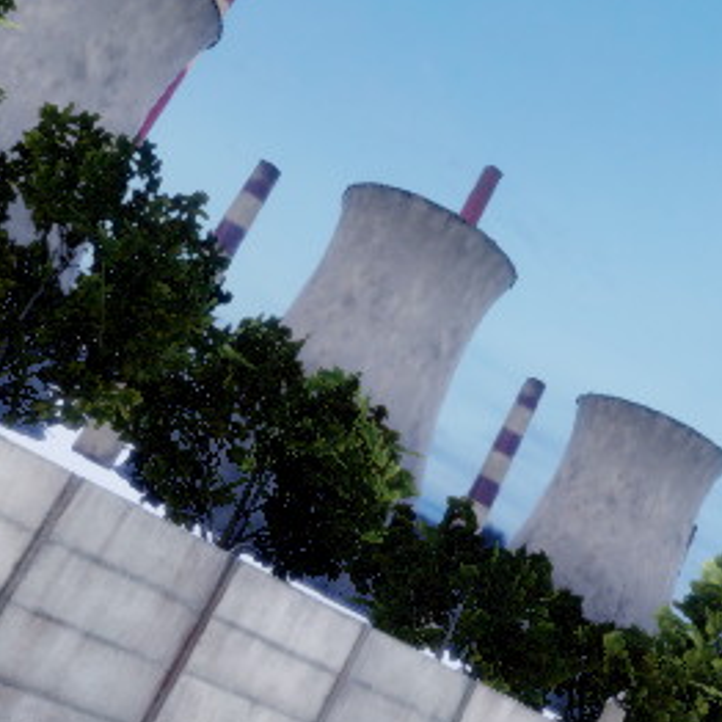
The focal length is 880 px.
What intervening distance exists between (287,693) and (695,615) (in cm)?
1738

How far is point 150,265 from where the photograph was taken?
15.5 m

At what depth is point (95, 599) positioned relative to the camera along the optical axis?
13.3m

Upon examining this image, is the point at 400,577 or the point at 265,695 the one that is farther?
the point at 400,577

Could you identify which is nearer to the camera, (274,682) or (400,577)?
(274,682)

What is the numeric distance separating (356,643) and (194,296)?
280 inches

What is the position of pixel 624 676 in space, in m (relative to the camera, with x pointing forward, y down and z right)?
(24.82, 8.29, 7.05)

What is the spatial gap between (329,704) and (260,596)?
8.27 ft

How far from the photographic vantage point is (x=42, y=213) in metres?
16.0

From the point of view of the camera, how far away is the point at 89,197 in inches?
632

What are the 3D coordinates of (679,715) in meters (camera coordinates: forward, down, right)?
(25.19, 9.41, 8.62)

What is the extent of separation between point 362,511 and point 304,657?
566 centimetres

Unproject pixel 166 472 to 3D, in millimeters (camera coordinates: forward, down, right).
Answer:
(20549, 2421, -4486)

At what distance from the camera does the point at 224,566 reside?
14396 mm

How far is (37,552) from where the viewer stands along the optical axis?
1264 cm

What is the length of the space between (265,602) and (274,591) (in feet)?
0.70

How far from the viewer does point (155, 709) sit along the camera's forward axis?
1400 cm

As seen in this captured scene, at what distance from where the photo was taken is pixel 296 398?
1978cm

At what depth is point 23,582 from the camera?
12.6 meters

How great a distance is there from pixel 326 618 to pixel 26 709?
4.94 metres
